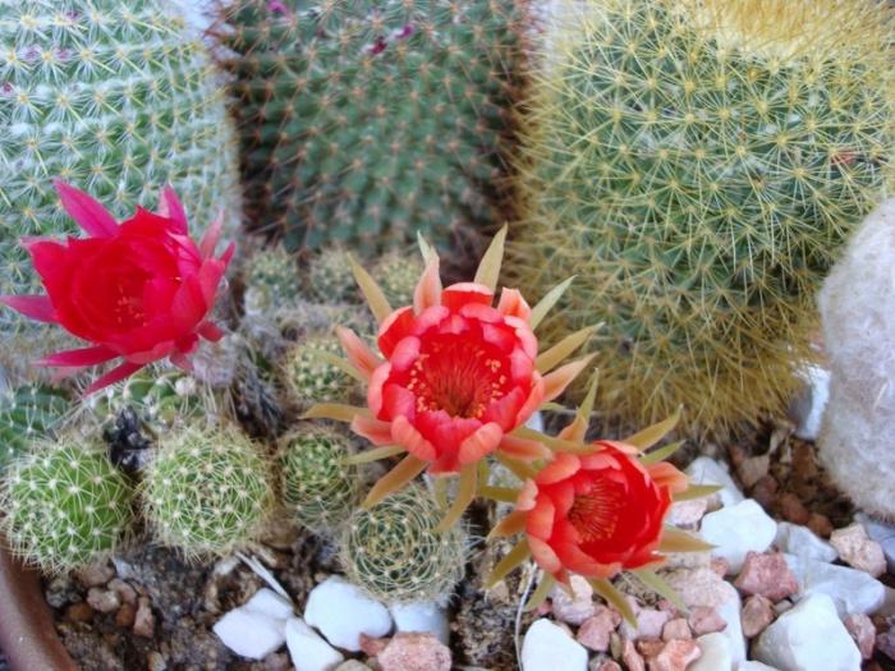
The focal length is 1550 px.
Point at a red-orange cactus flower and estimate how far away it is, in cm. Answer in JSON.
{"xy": [453, 375], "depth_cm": 31.3}
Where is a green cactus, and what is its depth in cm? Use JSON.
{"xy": [207, 491], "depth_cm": 35.8}
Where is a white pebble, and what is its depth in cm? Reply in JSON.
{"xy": [345, 614], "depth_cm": 38.2}
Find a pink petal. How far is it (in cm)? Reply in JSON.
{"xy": [78, 357], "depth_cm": 33.1}
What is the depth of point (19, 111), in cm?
37.5
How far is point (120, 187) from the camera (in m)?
0.391
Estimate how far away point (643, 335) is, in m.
0.414
